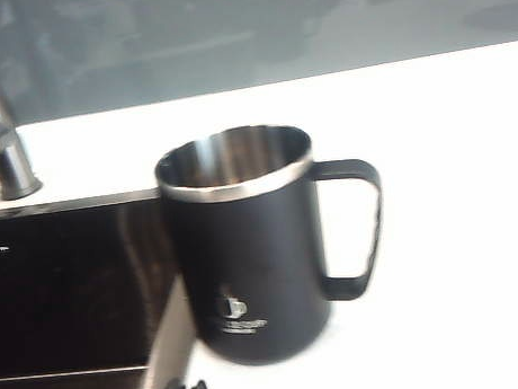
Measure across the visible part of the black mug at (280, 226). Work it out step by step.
Physical size ≈ 12.3 cm
Opposite edges: (251, 126), (313, 338)
Apparent size = sqrt((313 - 251)^2 + (338 - 126)^2) = 221 px
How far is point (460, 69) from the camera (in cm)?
55.0
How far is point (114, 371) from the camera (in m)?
0.561
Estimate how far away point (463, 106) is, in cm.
56.5
